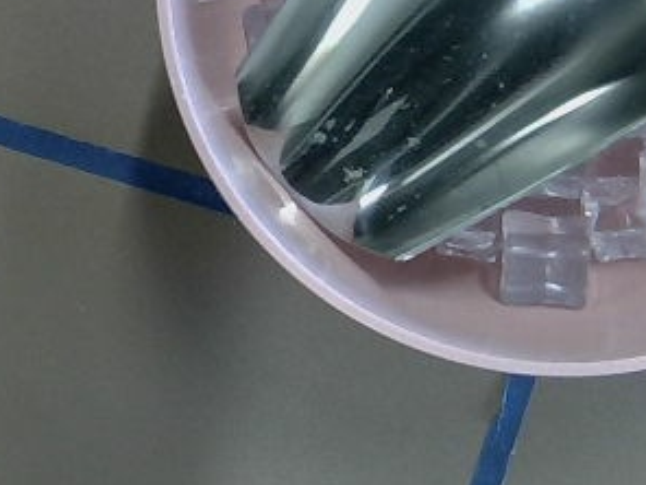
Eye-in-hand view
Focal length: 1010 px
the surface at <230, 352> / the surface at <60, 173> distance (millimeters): 87
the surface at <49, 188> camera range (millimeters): 346
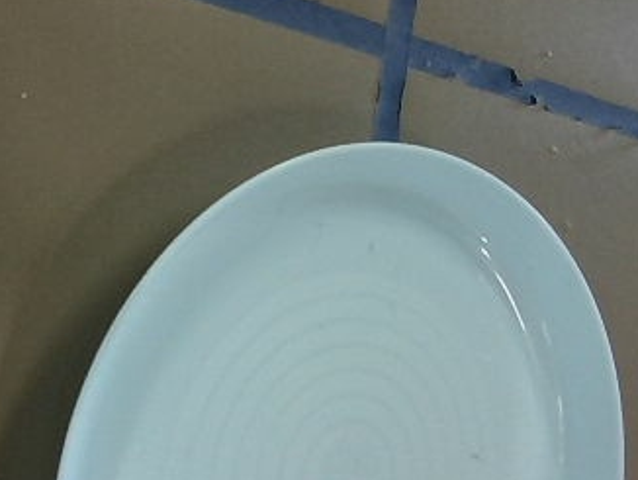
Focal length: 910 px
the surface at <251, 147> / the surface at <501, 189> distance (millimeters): 77
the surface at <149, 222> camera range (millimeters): 227
